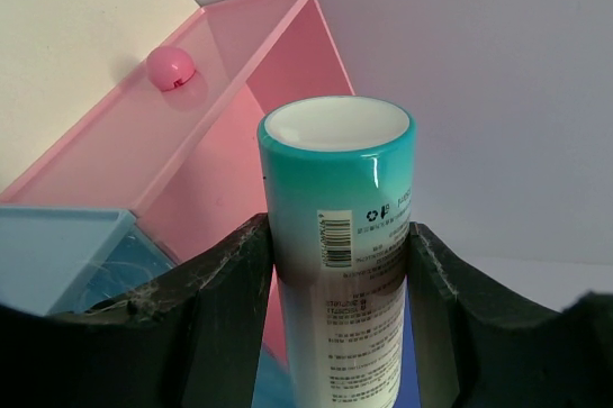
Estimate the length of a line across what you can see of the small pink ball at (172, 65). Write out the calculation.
Real span ≈ 1.9 cm
Opposite edges: (149, 77), (190, 56)
Span in the image = √((190 − 149)² + (77 − 56)²) = 46 px
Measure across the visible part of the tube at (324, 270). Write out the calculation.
Real span ≈ 3.9 cm
Opposite edges: (277, 270), (405, 270)
Span in the image = 405 − 277 = 128 px
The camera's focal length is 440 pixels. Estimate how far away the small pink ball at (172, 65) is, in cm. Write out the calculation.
Distance from the camera = focal length × real span ÷ span in the image = 440 × 1.9 ÷ 46 = 18.2 cm
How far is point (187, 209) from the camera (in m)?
0.23
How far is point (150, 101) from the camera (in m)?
0.17
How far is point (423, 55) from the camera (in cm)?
25.5
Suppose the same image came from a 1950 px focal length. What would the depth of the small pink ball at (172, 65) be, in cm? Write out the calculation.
Distance from the camera = focal length × real span ÷ span in the image = 1950 × 1.9 ÷ 46 = 80.5 cm
